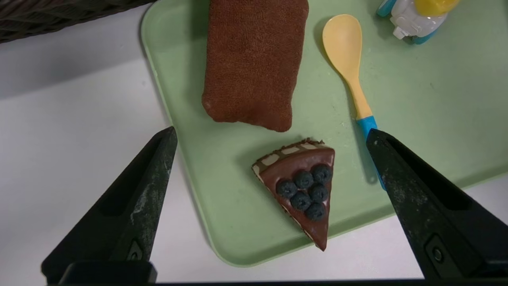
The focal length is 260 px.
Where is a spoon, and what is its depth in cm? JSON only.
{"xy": [343, 29], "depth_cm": 25.3}
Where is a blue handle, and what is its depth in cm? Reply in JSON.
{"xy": [364, 124], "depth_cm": 25.4}
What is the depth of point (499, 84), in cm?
27.8
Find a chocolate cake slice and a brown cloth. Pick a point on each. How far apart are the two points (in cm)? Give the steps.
Chocolate cake slice: at (293, 171), depth: about 21.6 cm
Brown cloth: at (256, 27), depth: about 20.4 cm
Offset across the image: about 12.1 cm
Depth offset = 21.6 - 20.4 = 1.2 cm
Total distance = sqrt(offset across the image^2 + depth offset^2) = sqrt(12.1^2 + 1.2^2) = 12.2 cm
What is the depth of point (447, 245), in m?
0.073
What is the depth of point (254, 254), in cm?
25.9
